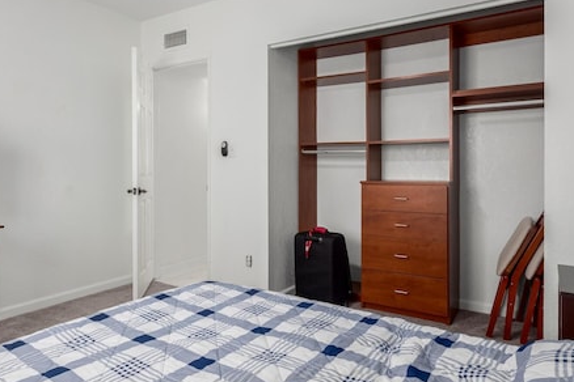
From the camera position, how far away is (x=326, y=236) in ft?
12.0

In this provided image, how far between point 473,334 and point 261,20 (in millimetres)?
2919

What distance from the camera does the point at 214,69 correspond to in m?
3.96

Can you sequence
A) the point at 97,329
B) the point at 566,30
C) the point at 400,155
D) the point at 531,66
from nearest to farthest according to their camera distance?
the point at 97,329 → the point at 566,30 → the point at 531,66 → the point at 400,155

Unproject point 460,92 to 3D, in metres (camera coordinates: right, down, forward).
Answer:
(1.22, -0.69, 3.00)

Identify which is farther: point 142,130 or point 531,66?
point 142,130

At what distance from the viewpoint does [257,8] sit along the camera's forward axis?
145 inches

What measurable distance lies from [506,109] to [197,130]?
316 cm

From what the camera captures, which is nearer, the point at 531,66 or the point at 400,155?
the point at 531,66

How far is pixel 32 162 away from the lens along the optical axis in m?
3.62

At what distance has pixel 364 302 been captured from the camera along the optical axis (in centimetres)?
348

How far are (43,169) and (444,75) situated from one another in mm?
3319

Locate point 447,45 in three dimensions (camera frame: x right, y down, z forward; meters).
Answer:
(1.26, -1.14, 3.34)

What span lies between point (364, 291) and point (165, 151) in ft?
8.11

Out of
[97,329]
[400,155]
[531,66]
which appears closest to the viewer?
[97,329]

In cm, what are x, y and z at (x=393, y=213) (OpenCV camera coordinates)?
(81, 17, 329)

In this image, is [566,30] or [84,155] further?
[84,155]

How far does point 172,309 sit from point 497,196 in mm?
2539

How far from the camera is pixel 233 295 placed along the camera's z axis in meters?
2.11

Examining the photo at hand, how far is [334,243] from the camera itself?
355 centimetres

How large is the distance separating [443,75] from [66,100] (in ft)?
10.4

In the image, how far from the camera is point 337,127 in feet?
13.0

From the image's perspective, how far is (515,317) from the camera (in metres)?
3.19
